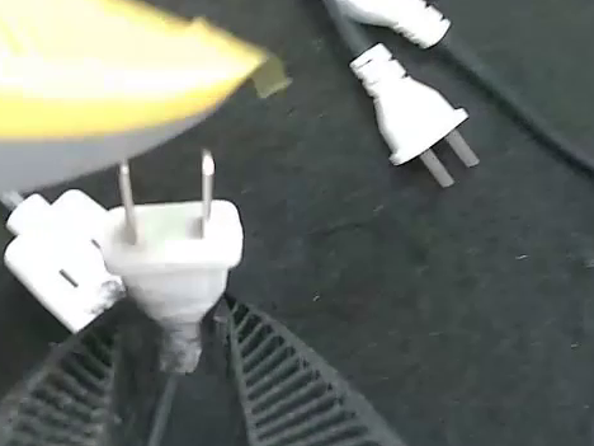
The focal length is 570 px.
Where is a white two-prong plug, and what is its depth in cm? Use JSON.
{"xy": [173, 252], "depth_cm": 10.8}
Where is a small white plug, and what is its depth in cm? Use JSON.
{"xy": [416, 116], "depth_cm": 18.8}
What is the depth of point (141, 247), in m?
0.11
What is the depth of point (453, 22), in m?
0.21
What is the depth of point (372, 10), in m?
0.20
